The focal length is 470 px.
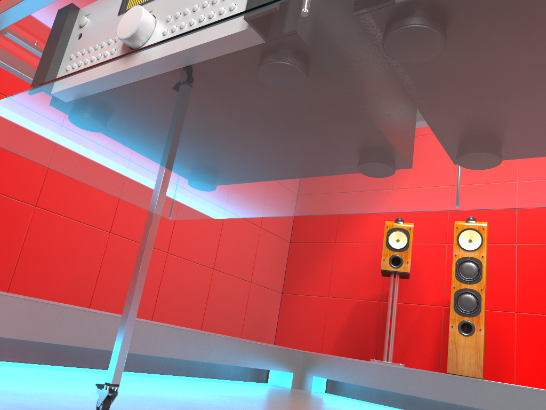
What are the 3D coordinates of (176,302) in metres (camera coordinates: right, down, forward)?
(-0.69, 0.71, 3.41)

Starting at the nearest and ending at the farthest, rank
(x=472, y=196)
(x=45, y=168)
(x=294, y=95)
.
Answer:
(x=294, y=95) → (x=472, y=196) → (x=45, y=168)

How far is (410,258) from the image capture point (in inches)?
133

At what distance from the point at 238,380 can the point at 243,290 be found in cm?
109

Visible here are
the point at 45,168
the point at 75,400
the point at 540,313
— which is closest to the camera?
the point at 75,400

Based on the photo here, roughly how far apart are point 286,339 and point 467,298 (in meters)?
1.82

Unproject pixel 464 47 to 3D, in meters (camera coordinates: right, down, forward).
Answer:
(0.16, -0.13, 0.40)

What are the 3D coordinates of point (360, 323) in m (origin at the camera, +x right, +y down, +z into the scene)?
(0.73, 0.99, 3.96)

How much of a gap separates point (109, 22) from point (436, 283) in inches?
139

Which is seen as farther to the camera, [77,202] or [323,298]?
[323,298]

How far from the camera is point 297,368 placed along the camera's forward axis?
10.5ft

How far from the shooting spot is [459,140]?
56 centimetres

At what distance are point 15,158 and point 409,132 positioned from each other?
2.50m

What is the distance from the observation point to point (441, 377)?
274 centimetres

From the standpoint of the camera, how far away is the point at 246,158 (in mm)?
719

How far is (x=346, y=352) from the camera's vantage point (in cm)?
394

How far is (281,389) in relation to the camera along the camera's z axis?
2.93 m

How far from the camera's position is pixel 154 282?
325 cm

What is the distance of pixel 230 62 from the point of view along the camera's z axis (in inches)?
19.0

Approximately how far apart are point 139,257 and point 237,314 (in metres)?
2.88

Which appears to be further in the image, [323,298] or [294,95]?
[323,298]

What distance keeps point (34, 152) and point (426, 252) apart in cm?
346

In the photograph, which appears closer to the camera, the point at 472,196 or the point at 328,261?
the point at 472,196
